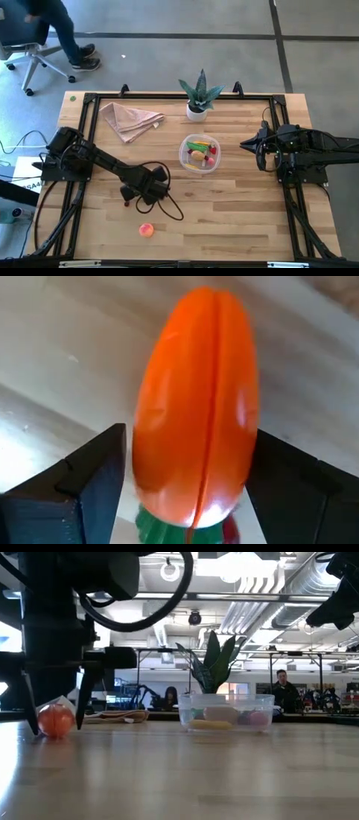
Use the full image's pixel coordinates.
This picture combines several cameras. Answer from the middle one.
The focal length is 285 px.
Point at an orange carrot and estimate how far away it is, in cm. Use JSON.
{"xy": [198, 404], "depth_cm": 7.5}
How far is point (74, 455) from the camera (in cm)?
7.7
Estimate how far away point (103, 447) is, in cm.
8.3
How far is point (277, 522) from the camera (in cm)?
7.8
